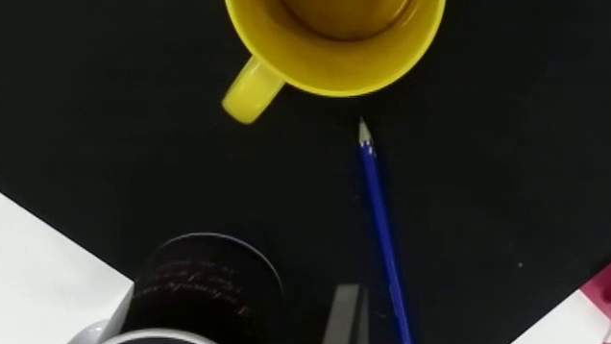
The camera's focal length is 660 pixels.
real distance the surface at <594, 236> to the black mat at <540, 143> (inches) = 2.8
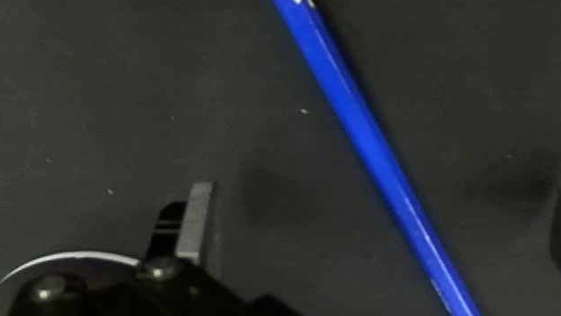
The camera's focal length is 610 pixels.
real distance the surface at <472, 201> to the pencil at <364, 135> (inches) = 1.5
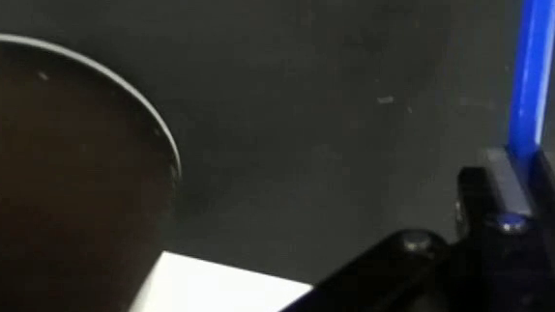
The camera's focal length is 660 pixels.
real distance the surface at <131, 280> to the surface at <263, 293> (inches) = 3.6
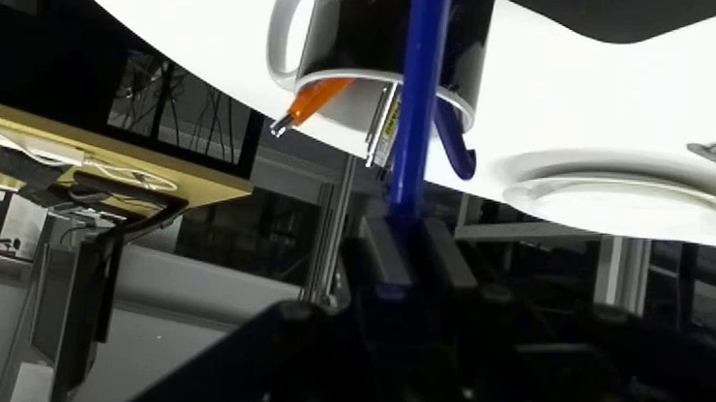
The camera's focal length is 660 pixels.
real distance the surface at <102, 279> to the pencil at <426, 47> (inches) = 55.6
